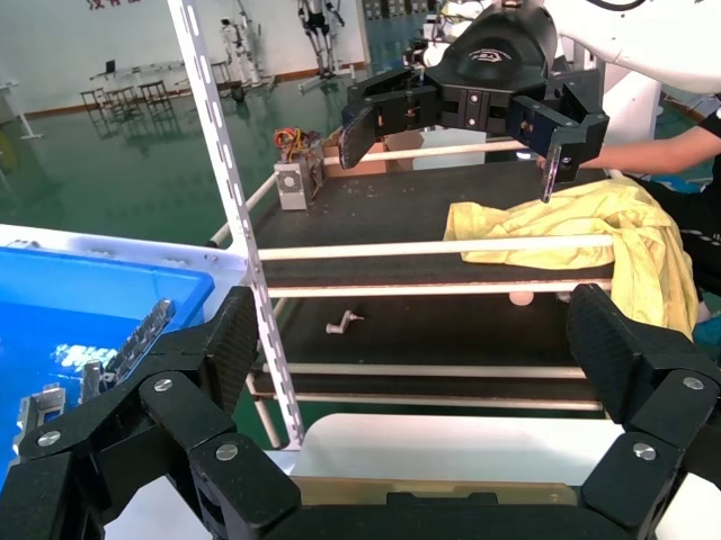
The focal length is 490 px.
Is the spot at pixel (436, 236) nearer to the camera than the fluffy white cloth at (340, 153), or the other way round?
There isn't a fluffy white cloth in this view.
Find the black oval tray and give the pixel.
I can't find the black oval tray in this picture.
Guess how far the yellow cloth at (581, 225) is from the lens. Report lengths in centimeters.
about 103.3 centimetres
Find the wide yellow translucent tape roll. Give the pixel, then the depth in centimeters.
This photo doesn't show any wide yellow translucent tape roll.
